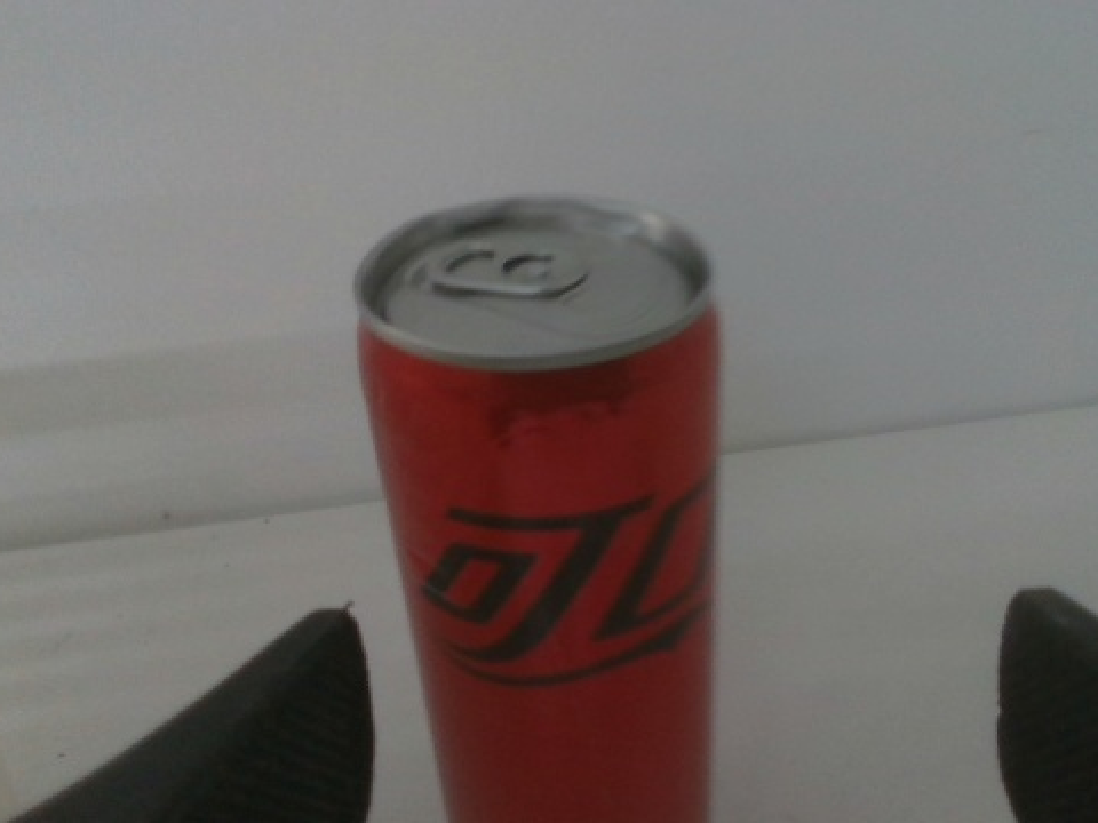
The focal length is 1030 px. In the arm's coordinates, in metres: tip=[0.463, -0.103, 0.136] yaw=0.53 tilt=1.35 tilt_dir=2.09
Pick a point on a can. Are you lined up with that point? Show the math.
Can: pixel (545, 504)
Going straight down, the gripper lands: below the picture
Error right in the picture ≈ -0.022 m
Error up in the picture ≈ 0.064 m
Picture right, in the arm's axes = (cos(yaw), sin(yaw)) = (cos(0.53), sin(0.53)) = (0.863, 0.506)
Picture up, in the arm's axes = (-sin(yaw), cos(yaw)) = (-0.506, 0.863)
Move = error right × picture right + error up × picture up = -0.022 × (0.863, 0.506) + 0.064 × (-0.506, 0.863) = (-0.051, 0.044) m
New position = tip + move = (0.463, -0.103) + (-0.051, 0.044) = (0.412, -0.059) m
Distance to move = √((-0.051)² + 0.044²) = 0.067 m
Lined up (within 0.02 m)? 0.067 ≥ 0.02, so no
